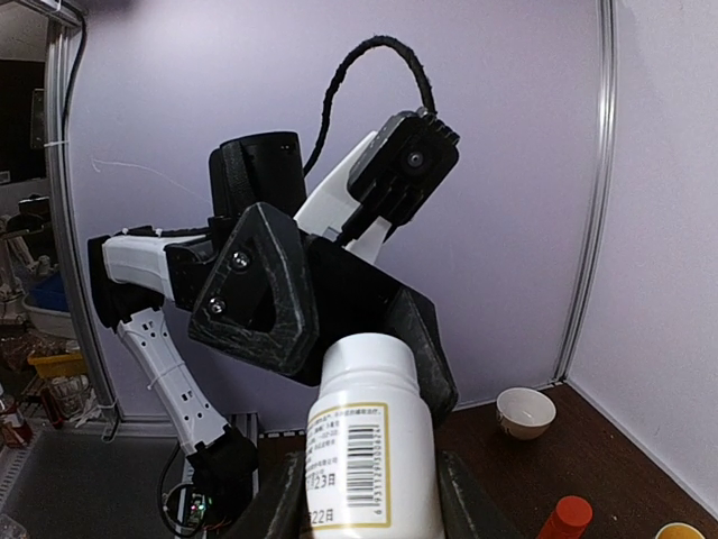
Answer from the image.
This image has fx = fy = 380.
Prompt: Depth estimate for point x=652, y=193, please. In inches, please.
Response: 22.9 inches

Prompt: Is point x=582, y=326 nearer to the camera than point x=342, y=380, or the other way round?
Response: point x=342, y=380

Prompt: Along the viewing direction, how far away is point x=67, y=469? In inches, please.
Response: 18.0 inches

